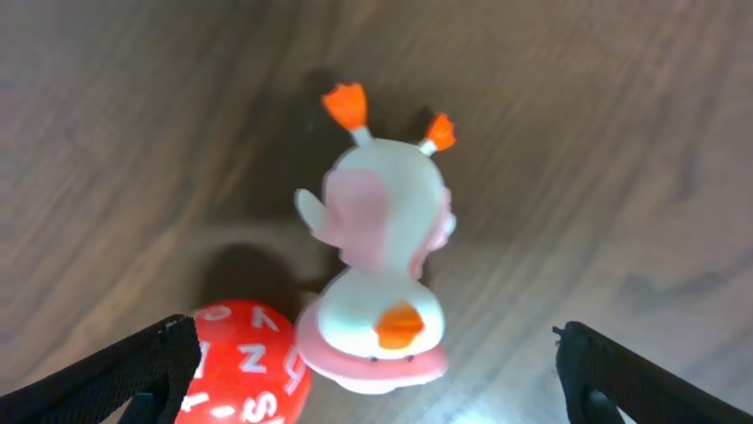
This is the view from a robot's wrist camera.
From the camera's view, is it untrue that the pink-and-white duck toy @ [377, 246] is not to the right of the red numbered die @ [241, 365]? Yes.
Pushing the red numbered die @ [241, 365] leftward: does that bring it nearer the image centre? No.
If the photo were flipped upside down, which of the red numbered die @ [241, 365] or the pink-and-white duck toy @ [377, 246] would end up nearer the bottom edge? The pink-and-white duck toy.
